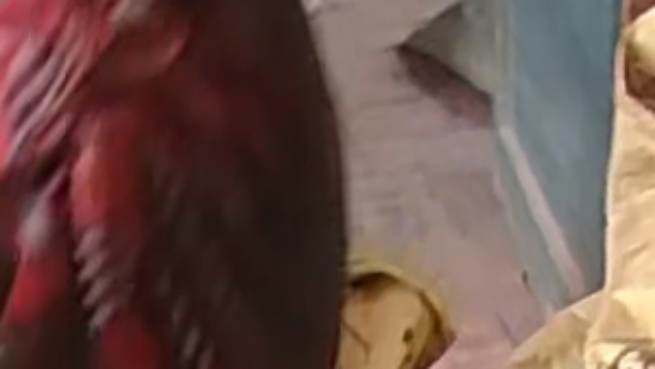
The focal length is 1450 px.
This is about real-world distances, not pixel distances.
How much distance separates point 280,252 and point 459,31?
83.85 inches

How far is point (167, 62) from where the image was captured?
28.2cm

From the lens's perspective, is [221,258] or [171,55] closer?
[171,55]

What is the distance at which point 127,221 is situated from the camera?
0.288 meters

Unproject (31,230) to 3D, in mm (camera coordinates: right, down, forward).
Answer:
(-55, 9, 279)

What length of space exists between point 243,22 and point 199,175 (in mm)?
33

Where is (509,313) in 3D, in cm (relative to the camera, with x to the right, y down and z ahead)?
(20.5, 14.5, 162.8)

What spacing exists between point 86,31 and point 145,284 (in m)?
0.069

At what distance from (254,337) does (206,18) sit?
0.074m

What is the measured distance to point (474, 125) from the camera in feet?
7.302

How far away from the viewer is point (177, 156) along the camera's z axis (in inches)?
11.69

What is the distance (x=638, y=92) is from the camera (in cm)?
99.7

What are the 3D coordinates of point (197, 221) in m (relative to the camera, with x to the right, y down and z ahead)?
(-0.027, 0.008, 0.304)

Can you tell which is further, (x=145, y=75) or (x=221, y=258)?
(x=221, y=258)

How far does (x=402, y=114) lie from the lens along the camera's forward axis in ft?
7.316

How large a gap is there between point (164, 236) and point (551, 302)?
147.0cm

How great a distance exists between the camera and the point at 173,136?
29.5cm

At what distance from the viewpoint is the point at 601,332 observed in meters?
1.081

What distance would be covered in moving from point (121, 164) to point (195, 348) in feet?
0.157

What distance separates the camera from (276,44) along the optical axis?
303 millimetres
